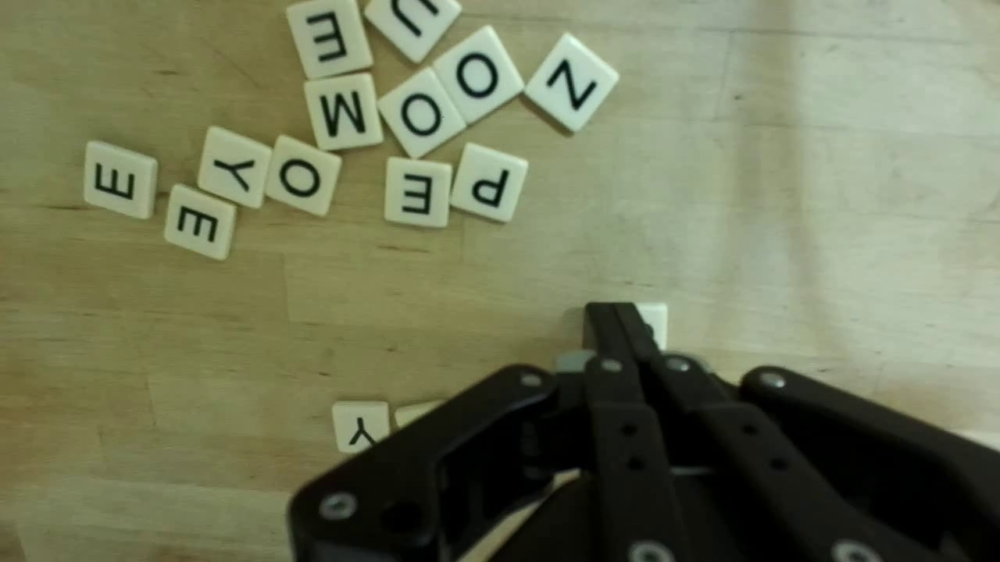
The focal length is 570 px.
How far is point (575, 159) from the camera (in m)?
0.164
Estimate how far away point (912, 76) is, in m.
0.152
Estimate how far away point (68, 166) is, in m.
0.172
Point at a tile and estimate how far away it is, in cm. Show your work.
Pixel: (574, 80)
Endpoints: (543, 61), (599, 105)
Span in the image = sqrt((599 - 543)^2 + (105 - 61)^2) = 71 px
Physical span: about 1.9 cm
Distance from the camera = focal length * physical span / span in the image = 570 * 1.9 / 71 = 15.3 cm
